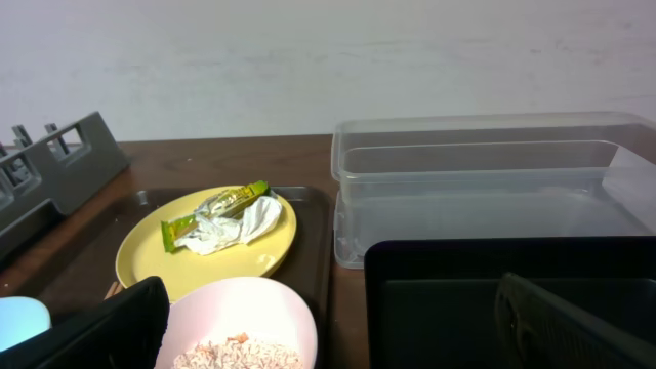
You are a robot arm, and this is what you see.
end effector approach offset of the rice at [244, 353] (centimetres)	10
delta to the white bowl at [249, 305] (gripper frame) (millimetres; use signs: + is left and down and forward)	(+61, +129, +129)
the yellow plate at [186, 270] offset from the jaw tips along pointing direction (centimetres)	20
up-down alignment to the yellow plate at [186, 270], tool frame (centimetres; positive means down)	+15
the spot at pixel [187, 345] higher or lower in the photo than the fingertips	lower
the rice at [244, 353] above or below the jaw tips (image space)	below
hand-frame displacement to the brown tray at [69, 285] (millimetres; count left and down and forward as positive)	(+260, +161, +186)
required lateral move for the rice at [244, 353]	left
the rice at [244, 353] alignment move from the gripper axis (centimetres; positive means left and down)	(+6, +15)
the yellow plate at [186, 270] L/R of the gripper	left
